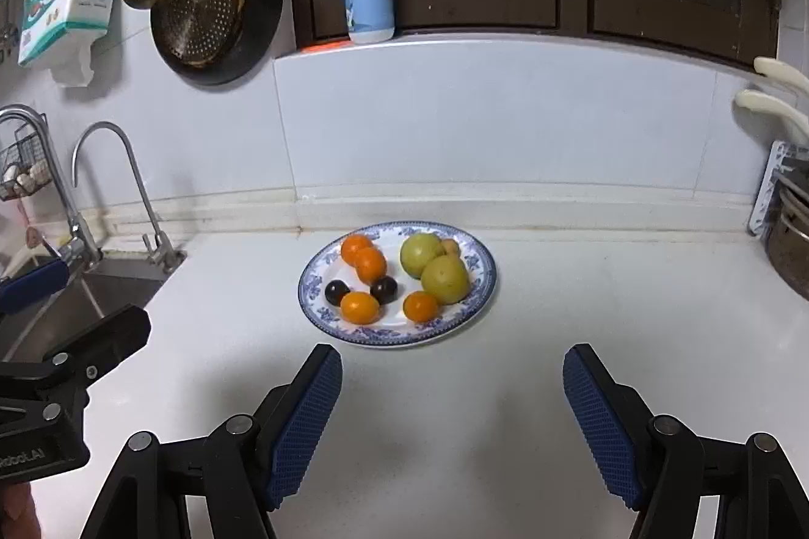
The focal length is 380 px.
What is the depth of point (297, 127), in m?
0.453
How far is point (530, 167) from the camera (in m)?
0.474
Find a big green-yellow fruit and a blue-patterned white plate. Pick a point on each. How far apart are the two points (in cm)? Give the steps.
Big green-yellow fruit: pixel (445, 279), depth ~ 36.0 cm
Blue-patterned white plate: pixel (391, 331), depth ~ 34.2 cm
Difference across the image ~ 7.0 cm
Depth difference = 36.0 - 34.2 = 1.8 cm
Straight-line distance = sqrt(difference across the image**2 + depth difference**2) = sqrt(7.0**2 + 1.8**2) = 7.2 cm
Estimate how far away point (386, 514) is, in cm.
20.4
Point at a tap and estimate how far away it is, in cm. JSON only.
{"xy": [163, 254], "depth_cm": 45.2}
